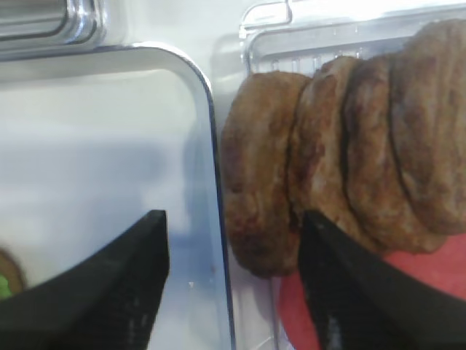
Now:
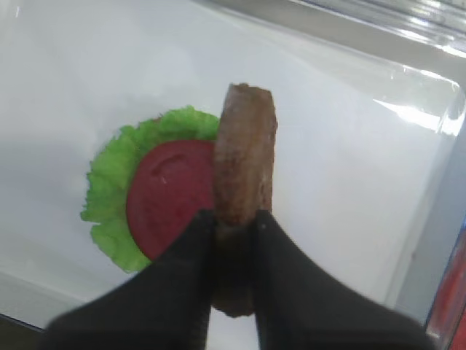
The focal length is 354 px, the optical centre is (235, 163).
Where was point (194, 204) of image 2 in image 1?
out of view
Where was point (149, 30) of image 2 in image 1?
out of view
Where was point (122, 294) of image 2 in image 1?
on the gripper
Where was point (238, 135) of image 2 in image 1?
moved
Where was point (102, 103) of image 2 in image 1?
out of view
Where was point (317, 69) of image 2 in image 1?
[10, 119]
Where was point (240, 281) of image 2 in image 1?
moved
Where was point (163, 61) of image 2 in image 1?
out of view
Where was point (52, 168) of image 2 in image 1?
out of view
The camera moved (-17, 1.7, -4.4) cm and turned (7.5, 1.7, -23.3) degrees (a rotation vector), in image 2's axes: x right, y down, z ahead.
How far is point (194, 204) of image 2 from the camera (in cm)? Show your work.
Same point in image 1: out of view, so can't triangulate
Depth by eye ≈ 22.1 cm
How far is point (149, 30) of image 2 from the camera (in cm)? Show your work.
Same point in image 1: out of view, so can't triangulate
Depth by eye ≈ 24.4 cm
